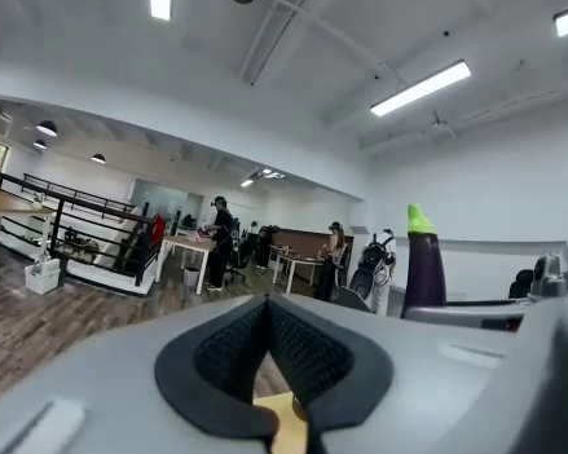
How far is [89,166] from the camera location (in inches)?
176.40

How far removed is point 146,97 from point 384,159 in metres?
4.431

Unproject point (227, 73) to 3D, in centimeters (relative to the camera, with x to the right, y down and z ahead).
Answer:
(-89.3, -246.8, 248.6)

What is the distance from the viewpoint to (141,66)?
187.2 centimetres

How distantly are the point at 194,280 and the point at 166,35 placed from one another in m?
4.019

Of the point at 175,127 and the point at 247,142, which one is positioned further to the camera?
the point at 247,142

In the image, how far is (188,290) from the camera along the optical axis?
2.883 metres

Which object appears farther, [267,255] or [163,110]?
[267,255]

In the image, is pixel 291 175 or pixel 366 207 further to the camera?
pixel 366 207

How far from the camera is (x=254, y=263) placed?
6689 mm

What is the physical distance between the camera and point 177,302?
236.7 cm

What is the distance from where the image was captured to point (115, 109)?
1.809m

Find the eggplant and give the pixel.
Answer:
(423, 274)

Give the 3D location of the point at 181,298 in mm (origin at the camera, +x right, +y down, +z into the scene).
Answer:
(-1417, 1040, 2516)

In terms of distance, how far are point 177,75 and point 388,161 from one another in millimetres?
4147

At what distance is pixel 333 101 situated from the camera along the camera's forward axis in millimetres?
2943

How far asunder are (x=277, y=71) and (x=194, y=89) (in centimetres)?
128.1

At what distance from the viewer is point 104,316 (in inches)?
55.63
